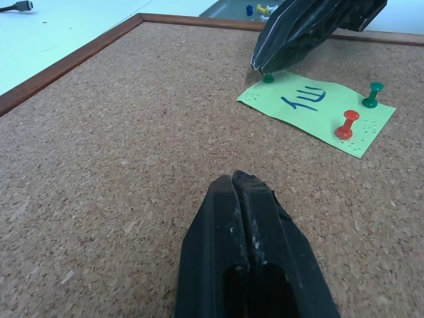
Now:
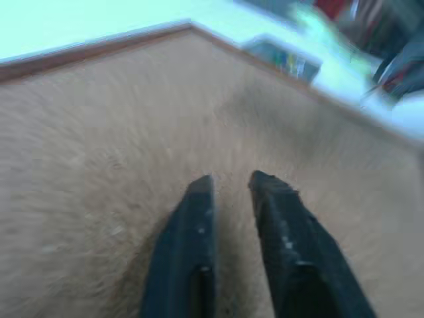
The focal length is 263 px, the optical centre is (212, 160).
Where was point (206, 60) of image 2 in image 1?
[161, 44]
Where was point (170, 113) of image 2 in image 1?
[124, 118]
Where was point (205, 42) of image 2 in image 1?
[160, 25]
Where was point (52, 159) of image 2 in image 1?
out of view
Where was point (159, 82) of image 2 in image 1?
[110, 88]
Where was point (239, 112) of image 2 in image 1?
[203, 88]
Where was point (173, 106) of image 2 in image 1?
[126, 109]
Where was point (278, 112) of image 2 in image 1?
[250, 70]
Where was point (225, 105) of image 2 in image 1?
[186, 85]
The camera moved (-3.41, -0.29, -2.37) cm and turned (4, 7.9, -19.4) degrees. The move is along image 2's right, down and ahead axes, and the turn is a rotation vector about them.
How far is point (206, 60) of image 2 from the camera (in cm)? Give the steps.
Match in image 1: (161, 44)
Lens distortion: small
Corrected for the turn = (161, 44) rotated by (-4, -7.9, 19.4) degrees = (164, 46)
Parallax in x = 164 - 206 = -42 px
Pixels from centre = 164 - 212 = -48 px
Depth = (focal length * move right - pixels from centre * move ahead) / parallax = (263 * (-3.41) - (-48) * (-2.37)) / (-42) = (-896.83 - 113.76) / (-42) = -1010.59 / (-42) = 24.1 cm
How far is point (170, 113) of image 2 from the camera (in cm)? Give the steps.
Match in image 1: (124, 118)
Lens distortion: small
Corrected for the turn = (124, 118) rotated by (-4, -7.9, 19.4) degrees = (101, 101)
Parallax in x = 101 - 170 = -69 px
Pixels from centre = 101 - 212 = -111 px
Depth = (focal length * move right - pixels from centre * move ahead) / parallax = (263 * (-3.41) - (-111) * (-2.37)) / (-69) = (-896.83 - 263.07) / (-69) = -1159.9 / (-69) = 16.8 cm
